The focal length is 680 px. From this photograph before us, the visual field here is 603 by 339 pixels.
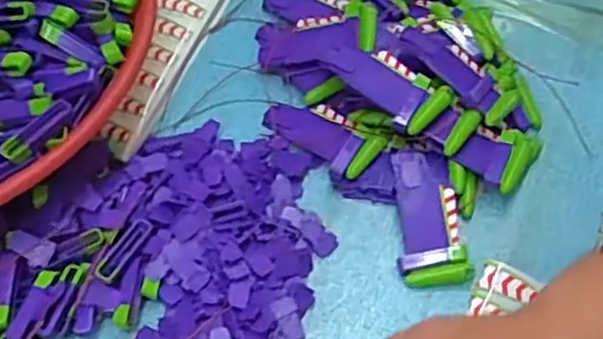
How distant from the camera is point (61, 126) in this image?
405 mm

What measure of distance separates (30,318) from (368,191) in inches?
8.86

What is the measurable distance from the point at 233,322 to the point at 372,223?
11.6 centimetres

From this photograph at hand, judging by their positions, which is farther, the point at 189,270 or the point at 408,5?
the point at 408,5

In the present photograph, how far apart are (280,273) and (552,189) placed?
196mm

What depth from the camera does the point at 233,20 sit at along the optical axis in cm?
55.5

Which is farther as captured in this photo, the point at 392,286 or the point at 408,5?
the point at 408,5

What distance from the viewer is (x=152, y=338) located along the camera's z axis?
1.383 feet

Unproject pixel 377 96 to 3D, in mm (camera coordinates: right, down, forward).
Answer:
(51, -50, 461)

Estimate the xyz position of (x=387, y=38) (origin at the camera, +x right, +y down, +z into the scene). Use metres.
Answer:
(0.064, -0.097, 0.502)

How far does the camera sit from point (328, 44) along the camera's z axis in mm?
483

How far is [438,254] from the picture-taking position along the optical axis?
43.5cm

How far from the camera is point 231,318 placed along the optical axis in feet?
1.366

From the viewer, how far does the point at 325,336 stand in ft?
1.391

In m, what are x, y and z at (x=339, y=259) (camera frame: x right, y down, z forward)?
(0.025, 0.060, 0.449)

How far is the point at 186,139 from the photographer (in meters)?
0.488

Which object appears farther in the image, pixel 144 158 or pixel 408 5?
pixel 408 5

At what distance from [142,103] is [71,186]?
0.279 feet

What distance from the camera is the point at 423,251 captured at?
437 millimetres

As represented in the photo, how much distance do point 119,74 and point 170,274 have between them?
0.129 m

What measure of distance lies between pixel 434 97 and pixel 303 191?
0.357ft
